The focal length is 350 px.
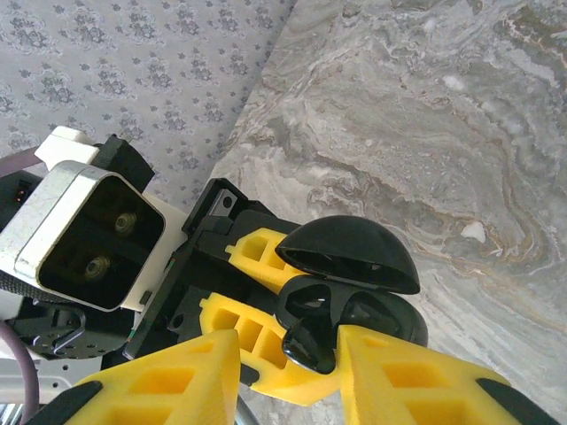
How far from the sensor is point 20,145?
0.555 metres

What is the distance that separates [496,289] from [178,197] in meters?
0.612

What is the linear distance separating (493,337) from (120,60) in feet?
2.198

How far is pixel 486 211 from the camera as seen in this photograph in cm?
31.4

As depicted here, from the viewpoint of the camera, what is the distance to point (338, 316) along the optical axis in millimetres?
101

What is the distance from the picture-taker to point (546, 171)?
0.292 meters

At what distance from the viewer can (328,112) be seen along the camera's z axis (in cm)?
51.9

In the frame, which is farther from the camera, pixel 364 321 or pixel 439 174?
pixel 439 174

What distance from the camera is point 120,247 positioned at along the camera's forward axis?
0.126 metres

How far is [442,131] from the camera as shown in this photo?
375 mm

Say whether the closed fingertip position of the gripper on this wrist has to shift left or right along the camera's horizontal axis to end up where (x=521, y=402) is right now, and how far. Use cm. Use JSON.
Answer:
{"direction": "right", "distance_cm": 3.8}

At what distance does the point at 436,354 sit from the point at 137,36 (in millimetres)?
696

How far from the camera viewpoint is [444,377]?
0.065m

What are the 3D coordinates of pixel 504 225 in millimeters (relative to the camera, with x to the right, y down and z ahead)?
(192, 12, 300)

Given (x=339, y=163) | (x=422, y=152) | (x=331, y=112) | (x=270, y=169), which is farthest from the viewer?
(x=270, y=169)

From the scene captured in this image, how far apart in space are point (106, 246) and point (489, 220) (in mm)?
311

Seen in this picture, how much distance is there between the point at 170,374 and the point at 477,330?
28.9cm

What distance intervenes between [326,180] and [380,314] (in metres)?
0.381

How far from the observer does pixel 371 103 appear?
0.463 meters

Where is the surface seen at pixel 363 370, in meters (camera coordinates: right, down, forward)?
(0.015, 0.031, 0.068)

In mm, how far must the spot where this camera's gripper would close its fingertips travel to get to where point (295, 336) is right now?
3

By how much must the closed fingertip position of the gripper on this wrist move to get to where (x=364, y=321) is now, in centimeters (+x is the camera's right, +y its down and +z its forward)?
(2.2, -0.4, 0.5)

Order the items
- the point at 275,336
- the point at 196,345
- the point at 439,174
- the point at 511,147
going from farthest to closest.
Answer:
the point at 439,174
the point at 511,147
the point at 275,336
the point at 196,345

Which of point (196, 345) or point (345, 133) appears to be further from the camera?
point (345, 133)

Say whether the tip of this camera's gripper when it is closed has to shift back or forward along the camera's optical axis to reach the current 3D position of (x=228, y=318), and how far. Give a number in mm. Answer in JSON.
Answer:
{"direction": "forward", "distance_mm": 42}

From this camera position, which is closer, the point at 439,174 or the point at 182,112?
the point at 439,174

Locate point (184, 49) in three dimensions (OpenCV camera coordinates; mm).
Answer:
(-192, -311, 657)
